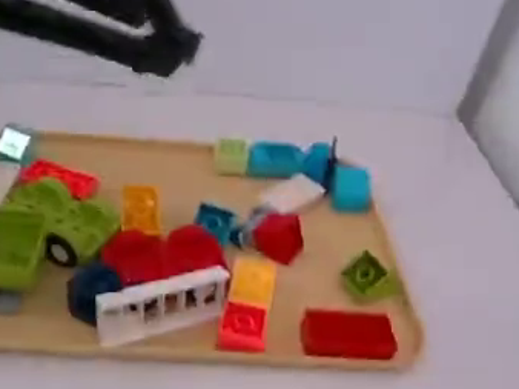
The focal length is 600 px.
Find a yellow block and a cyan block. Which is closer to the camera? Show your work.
Yellow block: at (252, 279), depth ≈ 46.4 cm
Cyan block: at (352, 182), depth ≈ 57.2 cm
Comparison: 46.4 < 57.2
Answer: yellow block
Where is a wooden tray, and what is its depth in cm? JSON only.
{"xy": [178, 168], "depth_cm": 60.0}
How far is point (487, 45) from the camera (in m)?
0.715
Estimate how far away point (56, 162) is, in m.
0.586
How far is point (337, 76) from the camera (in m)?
0.725
